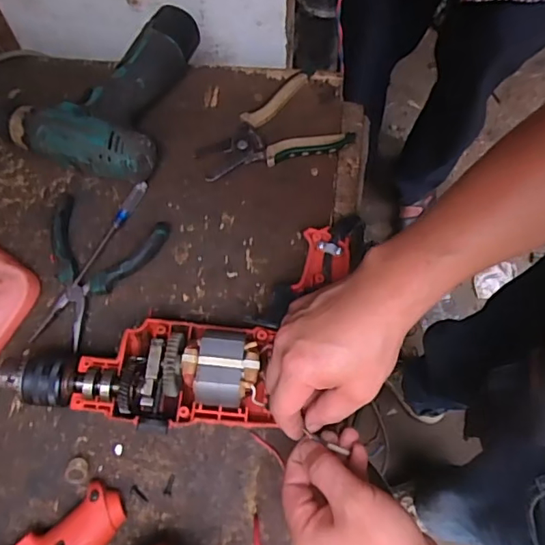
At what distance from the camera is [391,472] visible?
1151 mm

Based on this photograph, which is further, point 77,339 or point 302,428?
point 77,339

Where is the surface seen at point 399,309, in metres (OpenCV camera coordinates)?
(0.084, 0.024, 0.343)

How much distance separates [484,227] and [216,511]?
0.305m

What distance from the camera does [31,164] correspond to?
54.8 cm

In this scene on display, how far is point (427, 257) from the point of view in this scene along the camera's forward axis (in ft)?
1.106

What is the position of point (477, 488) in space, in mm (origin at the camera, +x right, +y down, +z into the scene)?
(212, 223, 537)

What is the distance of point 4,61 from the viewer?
1.934ft

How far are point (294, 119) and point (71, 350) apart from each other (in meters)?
0.330

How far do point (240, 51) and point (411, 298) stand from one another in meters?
0.436

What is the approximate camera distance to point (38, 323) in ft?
1.587

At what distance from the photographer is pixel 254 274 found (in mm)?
500

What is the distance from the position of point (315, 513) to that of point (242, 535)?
0.097 meters

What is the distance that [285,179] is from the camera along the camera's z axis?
20.98 inches

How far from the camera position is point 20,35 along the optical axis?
2.199 feet

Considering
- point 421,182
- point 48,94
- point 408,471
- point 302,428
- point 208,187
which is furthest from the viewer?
point 421,182

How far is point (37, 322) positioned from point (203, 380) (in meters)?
0.185

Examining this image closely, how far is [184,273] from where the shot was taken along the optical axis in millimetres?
501

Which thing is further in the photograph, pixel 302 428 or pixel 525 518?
pixel 525 518

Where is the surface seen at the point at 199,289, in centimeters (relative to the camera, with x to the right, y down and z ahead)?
(-7.0, 1.7, 49.5)

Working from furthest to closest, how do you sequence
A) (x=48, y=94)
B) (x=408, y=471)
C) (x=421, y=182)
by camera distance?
(x=421, y=182) > (x=408, y=471) > (x=48, y=94)

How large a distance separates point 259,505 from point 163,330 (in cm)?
16.5

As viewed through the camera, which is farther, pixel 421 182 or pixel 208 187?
pixel 421 182
